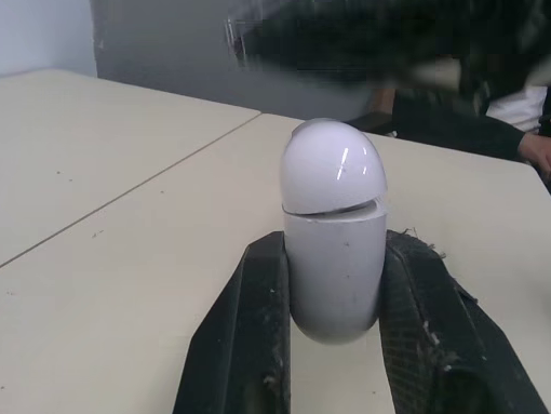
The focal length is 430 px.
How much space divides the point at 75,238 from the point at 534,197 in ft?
1.424

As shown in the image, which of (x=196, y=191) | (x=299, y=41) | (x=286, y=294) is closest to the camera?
(x=286, y=294)

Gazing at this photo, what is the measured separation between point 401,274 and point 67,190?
1.090 feet

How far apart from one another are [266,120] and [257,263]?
0.508 m

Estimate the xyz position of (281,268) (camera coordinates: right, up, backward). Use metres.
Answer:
(0.001, -0.011, -0.076)

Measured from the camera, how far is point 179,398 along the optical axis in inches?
2.29

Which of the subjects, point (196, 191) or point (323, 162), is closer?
point (323, 162)

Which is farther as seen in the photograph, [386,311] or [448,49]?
[448,49]

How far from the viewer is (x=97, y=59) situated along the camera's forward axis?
0.791 meters

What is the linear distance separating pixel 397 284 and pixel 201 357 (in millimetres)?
35

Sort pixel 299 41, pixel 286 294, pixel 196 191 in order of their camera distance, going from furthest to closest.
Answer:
1. pixel 196 191
2. pixel 299 41
3. pixel 286 294

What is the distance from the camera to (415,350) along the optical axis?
6.4 centimetres

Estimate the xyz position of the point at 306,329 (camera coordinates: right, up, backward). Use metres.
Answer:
(0.006, -0.024, -0.083)

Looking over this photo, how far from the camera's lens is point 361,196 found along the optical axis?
0.075 m

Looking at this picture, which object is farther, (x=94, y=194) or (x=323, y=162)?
(x=94, y=194)

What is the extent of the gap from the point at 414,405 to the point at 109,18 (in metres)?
0.846

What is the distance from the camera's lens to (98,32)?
77.3cm

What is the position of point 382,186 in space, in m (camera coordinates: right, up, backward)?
(0.020, 0.004, -0.079)

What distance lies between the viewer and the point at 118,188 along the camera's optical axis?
358 mm

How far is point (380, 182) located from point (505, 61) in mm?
75

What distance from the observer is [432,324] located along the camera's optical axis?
0.204ft

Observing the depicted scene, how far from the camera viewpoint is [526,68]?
125 mm

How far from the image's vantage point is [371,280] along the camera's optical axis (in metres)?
0.077
